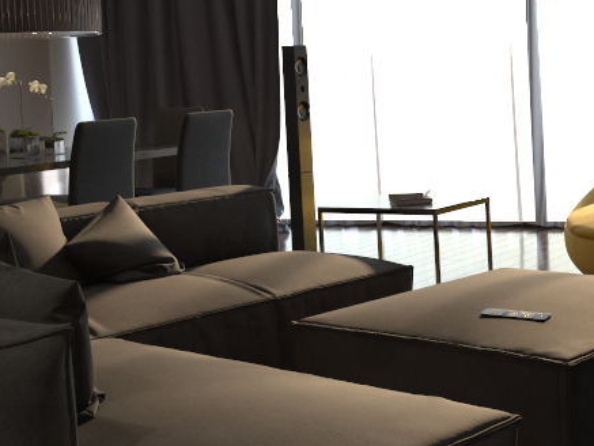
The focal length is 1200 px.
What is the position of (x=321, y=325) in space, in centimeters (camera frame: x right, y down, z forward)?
(8, 31, 368)

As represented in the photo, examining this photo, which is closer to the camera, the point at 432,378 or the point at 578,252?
the point at 432,378

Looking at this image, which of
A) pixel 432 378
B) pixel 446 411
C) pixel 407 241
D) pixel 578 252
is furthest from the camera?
pixel 407 241

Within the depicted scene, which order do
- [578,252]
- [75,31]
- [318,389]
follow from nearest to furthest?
[318,389] → [578,252] → [75,31]

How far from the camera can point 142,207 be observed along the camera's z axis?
480 centimetres

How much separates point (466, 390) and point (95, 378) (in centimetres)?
98

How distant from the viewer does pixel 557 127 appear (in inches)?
314

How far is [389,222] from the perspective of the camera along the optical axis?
344 inches

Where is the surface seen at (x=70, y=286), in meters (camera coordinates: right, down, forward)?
(-0.46, 0.13, 2.63)

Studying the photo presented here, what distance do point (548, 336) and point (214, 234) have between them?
204 centimetres

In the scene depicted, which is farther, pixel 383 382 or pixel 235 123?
pixel 235 123

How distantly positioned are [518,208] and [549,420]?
17.2 ft

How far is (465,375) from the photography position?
3236mm

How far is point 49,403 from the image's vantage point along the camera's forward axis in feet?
7.78

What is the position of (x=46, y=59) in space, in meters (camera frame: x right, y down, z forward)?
(-1.93, -1.29, 9.68)

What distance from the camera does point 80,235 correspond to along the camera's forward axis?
14.4 feet

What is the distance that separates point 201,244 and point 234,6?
4412 mm

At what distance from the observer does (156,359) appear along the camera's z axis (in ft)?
10.6

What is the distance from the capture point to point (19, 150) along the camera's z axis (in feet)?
22.0

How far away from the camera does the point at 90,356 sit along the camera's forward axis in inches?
109

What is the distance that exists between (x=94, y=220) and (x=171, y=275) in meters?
0.36

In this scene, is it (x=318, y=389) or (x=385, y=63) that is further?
(x=385, y=63)

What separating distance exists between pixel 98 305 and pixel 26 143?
2.91m
